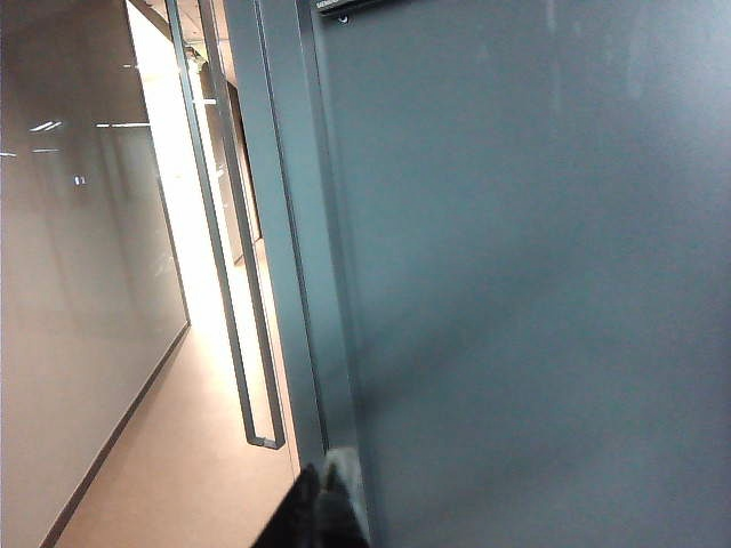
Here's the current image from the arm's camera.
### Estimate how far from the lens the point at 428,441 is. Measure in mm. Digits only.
317

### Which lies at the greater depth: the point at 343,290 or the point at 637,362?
point at 343,290

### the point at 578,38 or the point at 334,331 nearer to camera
point at 578,38

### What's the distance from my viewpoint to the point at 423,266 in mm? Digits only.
289

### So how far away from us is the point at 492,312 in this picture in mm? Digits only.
279

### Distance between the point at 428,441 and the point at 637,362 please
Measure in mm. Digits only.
128

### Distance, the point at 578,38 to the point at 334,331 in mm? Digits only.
202

